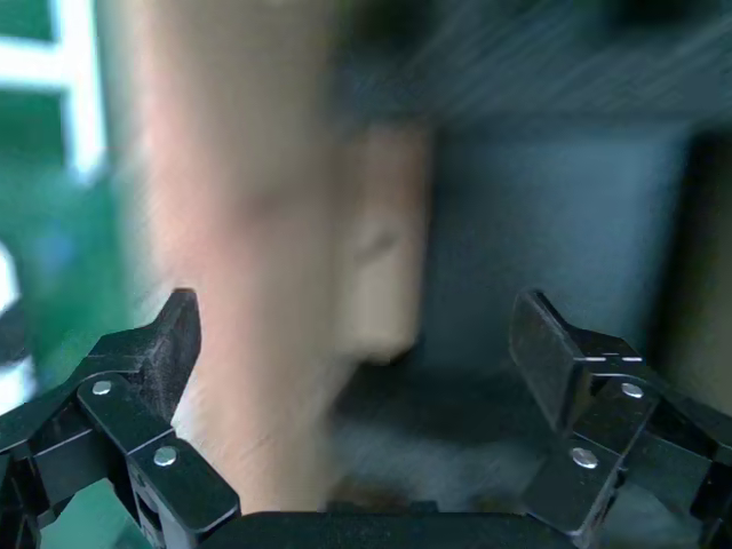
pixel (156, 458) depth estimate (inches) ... 3
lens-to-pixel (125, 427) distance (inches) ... 4
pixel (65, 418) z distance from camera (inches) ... 4
